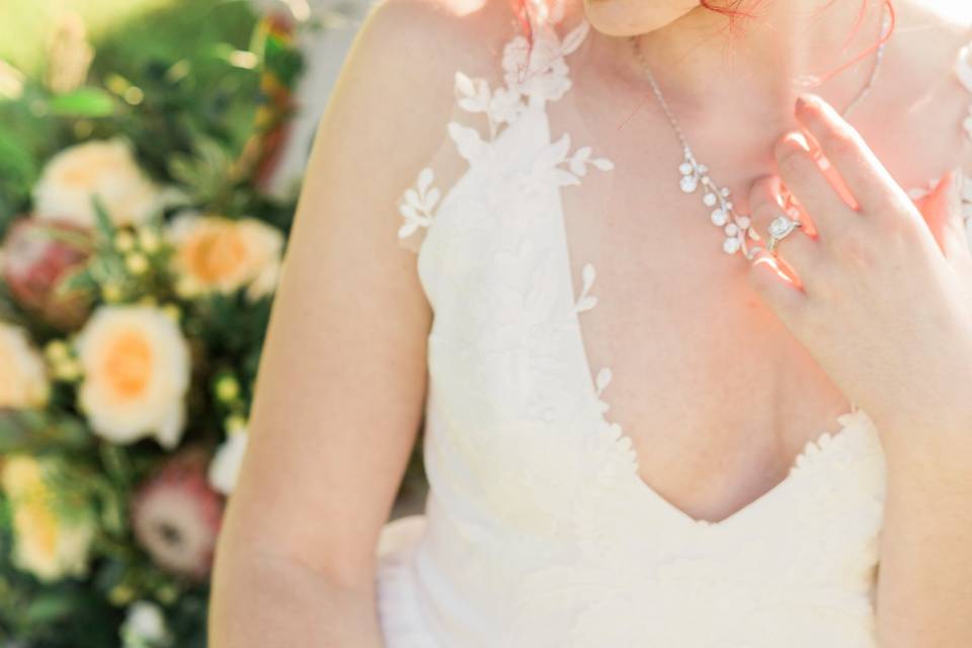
[request] Give your best guess for how wide the delicate chain necklace at column 710, row 187 is.
[reply] Roughly 14.0 centimetres.
[request] Hey, how wide's the pink protea flower at column 179, row 515?
[reply] Roughly 8.1 centimetres.
[request] In the real world, how wide is the white rose at column 134, row 375?
[reply] Roughly 8.6 centimetres.
